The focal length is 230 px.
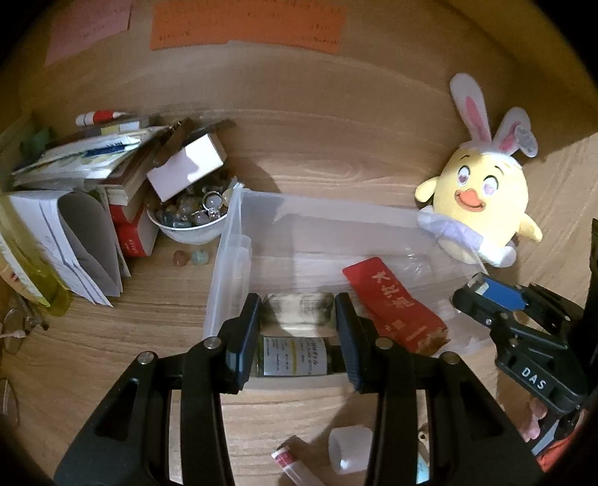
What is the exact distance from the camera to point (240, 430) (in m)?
0.127

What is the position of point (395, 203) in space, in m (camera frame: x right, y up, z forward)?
(0.165, 0.064, 0.363)

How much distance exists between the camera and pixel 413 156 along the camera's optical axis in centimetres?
30.3

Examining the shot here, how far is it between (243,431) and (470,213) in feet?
1.113

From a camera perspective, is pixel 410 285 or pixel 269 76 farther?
pixel 410 285

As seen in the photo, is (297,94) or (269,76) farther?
(297,94)

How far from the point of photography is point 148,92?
17.4cm

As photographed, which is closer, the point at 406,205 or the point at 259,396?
the point at 259,396

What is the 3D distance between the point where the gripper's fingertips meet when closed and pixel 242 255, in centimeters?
10.8

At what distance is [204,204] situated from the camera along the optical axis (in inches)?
8.22

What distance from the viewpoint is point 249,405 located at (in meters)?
0.143

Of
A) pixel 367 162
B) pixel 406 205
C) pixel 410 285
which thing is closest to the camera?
pixel 410 285

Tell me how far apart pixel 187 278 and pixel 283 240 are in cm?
11.1

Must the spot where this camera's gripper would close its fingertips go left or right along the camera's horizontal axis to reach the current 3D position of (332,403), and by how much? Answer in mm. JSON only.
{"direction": "right", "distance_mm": 28}

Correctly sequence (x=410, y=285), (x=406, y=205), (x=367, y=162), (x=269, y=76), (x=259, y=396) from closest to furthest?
1. (x=259, y=396)
2. (x=269, y=76)
3. (x=410, y=285)
4. (x=367, y=162)
5. (x=406, y=205)

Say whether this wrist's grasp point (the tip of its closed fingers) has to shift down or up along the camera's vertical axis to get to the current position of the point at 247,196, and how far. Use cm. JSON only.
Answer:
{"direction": "up", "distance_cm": 7.5}

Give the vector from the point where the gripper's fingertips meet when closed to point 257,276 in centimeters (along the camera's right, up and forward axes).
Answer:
(-4.2, -0.1, 10.1)

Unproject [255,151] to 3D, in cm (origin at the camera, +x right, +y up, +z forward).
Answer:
(-5.3, 11.0, 26.4)

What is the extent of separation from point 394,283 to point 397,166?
0.183 meters

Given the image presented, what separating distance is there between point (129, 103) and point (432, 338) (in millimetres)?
404

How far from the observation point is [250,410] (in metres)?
0.141

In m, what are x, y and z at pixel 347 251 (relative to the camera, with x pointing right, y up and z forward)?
(0.058, -0.012, 0.266)

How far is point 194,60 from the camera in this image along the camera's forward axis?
0.166m

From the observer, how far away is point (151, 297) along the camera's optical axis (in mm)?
191

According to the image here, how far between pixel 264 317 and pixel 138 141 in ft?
0.513

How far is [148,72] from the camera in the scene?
0.518 ft

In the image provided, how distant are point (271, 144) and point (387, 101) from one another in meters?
0.161
